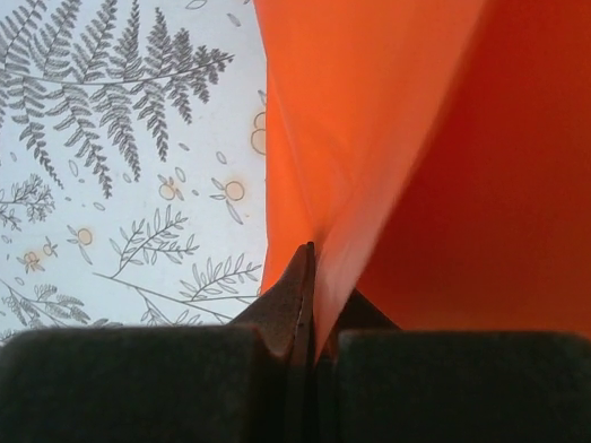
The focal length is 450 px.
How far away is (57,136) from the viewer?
0.22m

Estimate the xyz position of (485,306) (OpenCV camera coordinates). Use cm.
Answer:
(6.8, 3.1, 15.6)

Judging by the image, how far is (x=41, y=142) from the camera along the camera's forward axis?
0.725 ft

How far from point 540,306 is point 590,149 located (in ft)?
0.18

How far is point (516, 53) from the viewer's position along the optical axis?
13.4 centimetres

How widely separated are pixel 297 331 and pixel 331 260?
4.7 cm

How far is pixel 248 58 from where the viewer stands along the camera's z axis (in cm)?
16.8

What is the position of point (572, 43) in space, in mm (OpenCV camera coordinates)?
(85, -54, 128)

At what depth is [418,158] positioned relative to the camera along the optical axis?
0.15 m

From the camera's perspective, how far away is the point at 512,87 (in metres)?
0.14

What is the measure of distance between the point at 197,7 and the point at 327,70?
2.42 inches

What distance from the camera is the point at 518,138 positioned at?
140 mm

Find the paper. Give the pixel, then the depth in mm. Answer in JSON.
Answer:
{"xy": [501, 158], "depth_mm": 143}

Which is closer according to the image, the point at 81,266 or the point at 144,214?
the point at 144,214

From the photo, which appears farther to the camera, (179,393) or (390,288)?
(390,288)

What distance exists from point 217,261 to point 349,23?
110 mm

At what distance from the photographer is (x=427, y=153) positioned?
0.499 ft

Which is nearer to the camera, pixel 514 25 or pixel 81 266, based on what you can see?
pixel 514 25
